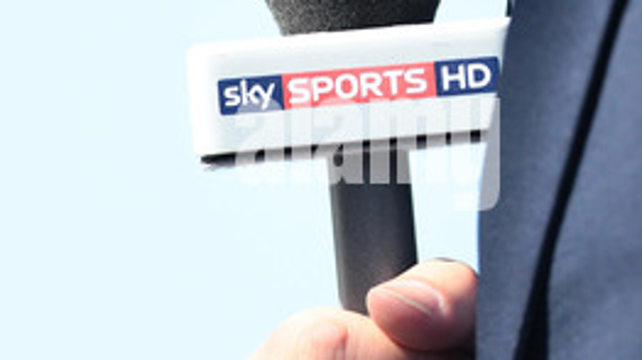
Out of pixel 640,52 and the sky sports hd logo at 358,86, which is closer in?
Pixel 640,52
Out of pixel 618,334 and the microphone handle at 358,273, which is closer in?
Pixel 618,334
Out of pixel 564,358 and pixel 297,118, which is closer in?
Pixel 564,358
